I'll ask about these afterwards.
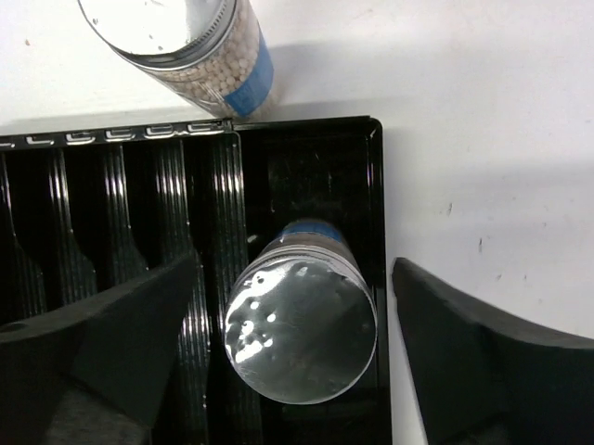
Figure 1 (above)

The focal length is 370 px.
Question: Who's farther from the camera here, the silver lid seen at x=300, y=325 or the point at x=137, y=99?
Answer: Of the silver lid seen at x=300, y=325 and the point at x=137, y=99, the one with the larger depth is the point at x=137, y=99.

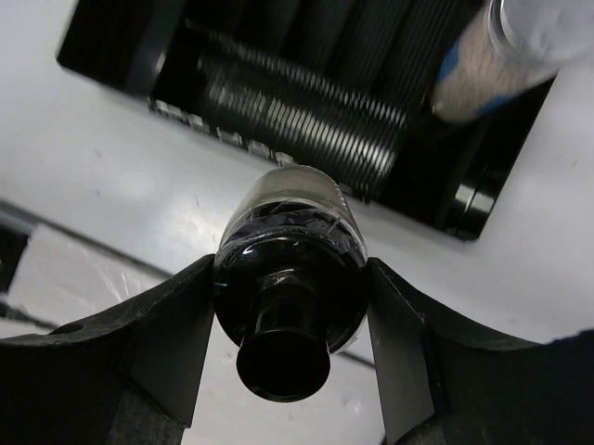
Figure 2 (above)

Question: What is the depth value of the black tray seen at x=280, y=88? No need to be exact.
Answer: The black tray seen at x=280, y=88 appears at a camera distance of 336 millimeters.

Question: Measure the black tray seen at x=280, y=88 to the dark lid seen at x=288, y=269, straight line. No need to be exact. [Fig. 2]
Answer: The 3D distance between the black tray seen at x=280, y=88 and the dark lid seen at x=288, y=269 comes to 255 millimeters.

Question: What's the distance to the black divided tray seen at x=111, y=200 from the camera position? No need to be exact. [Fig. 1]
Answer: In camera coordinates, the black divided tray seen at x=111, y=200 has a depth of 269 millimeters.

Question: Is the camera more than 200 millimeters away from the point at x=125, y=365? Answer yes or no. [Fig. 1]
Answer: no

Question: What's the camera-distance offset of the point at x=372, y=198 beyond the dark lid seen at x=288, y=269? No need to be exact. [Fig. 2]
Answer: The difference in camera distance, the point at x=372, y=198 minus the dark lid seen at x=288, y=269, is 184 millimeters.

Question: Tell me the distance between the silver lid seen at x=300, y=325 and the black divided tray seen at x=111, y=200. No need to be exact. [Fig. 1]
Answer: Measured in 3D, the distance from the silver lid seen at x=300, y=325 to the black divided tray seen at x=111, y=200 is 206 millimeters.

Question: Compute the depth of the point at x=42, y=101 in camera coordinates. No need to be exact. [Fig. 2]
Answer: Relative to the camera, the point at x=42, y=101 sits at a depth of 360 millimeters.

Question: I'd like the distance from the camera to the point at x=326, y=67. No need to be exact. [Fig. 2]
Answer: The distance from the camera to the point at x=326, y=67 is 329 millimeters.

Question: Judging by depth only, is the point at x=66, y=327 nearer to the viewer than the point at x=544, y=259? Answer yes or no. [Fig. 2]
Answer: yes

